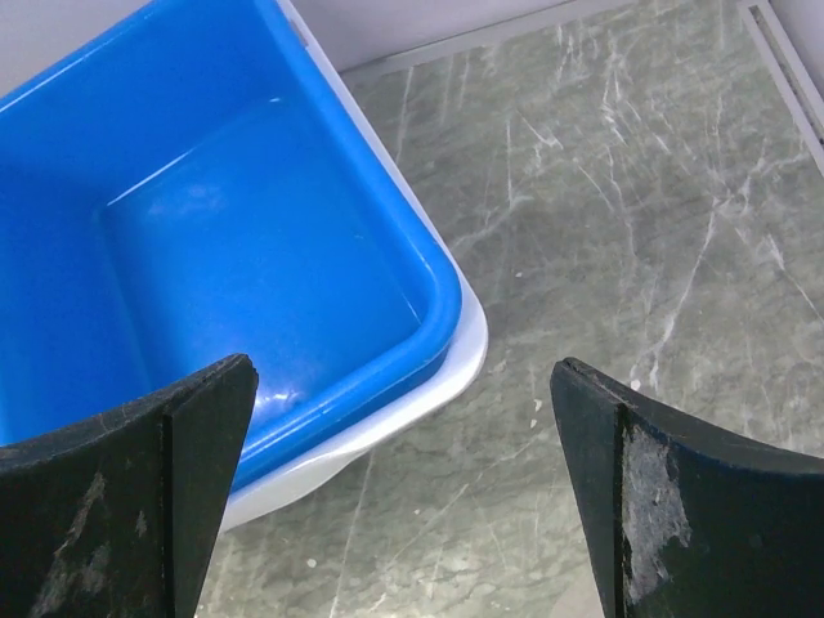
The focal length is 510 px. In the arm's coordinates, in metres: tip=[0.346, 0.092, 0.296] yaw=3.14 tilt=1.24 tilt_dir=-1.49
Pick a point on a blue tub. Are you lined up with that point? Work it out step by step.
Blue tub: at (201, 211)
Where the gripper would land, going straight down: (504, 443)
Offset right in the image ≈ -0.278 m
Offset up in the image ≈ 0.222 m
Image right, in the arm's axes = (cos(yaw), sin(yaw)) = (cos(3.14), sin(3.14)) = (-1.000, 0.002)
Image up, in the arm's axes = (-sin(yaw), cos(yaw)) = (-0.002, -1.000)
Move = offset right · image right + offset up · image up = -0.278 · (-1.000, 0.002) + 0.222 · (-0.002, -1.000) = (0.278, -0.223) m
Goal = tip + move = (0.346, 0.092) + (0.278, -0.223) = (0.624, -0.131) m
Length of the move = √(0.278² + (-0.223)²) = 0.356 m
Lined up (within 0.02 m)? 0.356 ≥ 0.02, so no
